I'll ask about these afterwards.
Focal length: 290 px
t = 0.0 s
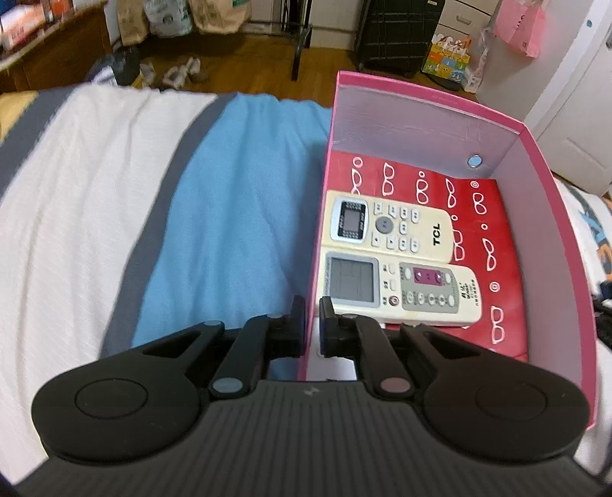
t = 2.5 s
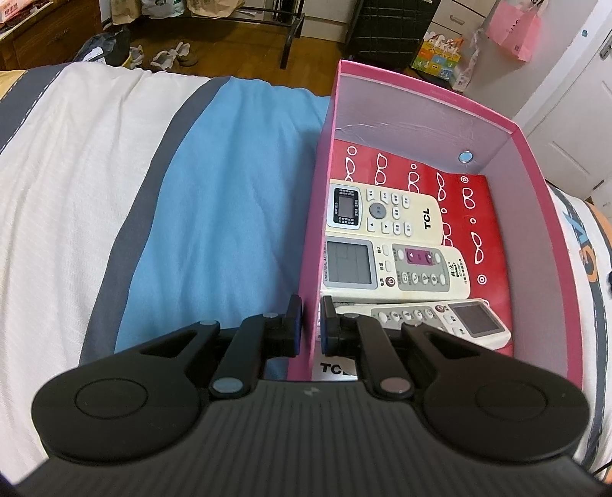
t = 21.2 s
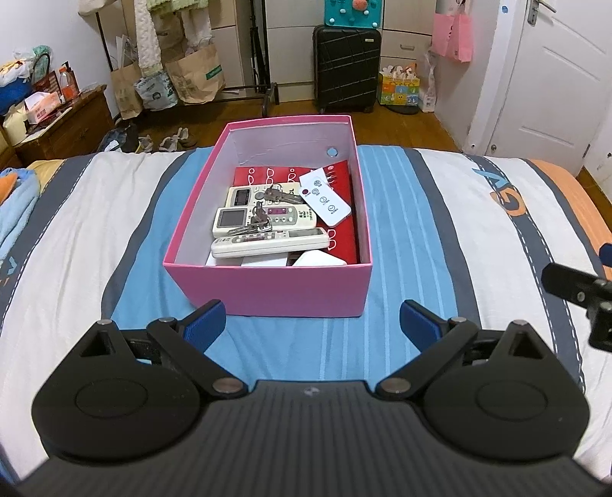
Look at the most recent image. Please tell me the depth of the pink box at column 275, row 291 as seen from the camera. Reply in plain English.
The pink box at column 275, row 291 sits about 11.0 inches away.
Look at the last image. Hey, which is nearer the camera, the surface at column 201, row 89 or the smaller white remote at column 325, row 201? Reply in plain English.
The smaller white remote at column 325, row 201, it seems.
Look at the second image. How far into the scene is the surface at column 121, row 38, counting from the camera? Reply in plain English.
Roughly 20.3 inches from the viewpoint.
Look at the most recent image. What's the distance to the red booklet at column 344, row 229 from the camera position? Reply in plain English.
It's 14.5 inches away.
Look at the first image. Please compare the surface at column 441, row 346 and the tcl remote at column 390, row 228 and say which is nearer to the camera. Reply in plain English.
It looks like the surface at column 441, row 346 is nearer.
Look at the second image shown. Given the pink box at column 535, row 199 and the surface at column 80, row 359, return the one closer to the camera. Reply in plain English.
I'd say the surface at column 80, row 359.
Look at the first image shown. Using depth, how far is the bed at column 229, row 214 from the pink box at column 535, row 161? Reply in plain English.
Best guess: 11.8 inches.
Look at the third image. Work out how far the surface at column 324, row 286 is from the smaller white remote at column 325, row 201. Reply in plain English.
Estimated: 6.2 inches.
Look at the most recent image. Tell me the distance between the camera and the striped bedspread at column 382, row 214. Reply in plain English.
The depth is 16.4 inches.
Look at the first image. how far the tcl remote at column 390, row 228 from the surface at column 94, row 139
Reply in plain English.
It comes to 14.7 inches.
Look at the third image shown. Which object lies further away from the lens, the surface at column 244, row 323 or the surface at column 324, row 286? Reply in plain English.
The surface at column 244, row 323 is the more distant one.
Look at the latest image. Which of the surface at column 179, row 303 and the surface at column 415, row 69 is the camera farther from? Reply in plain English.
It would be the surface at column 415, row 69.
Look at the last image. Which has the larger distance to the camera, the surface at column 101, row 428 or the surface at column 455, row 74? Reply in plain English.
The surface at column 455, row 74 lies farther out.
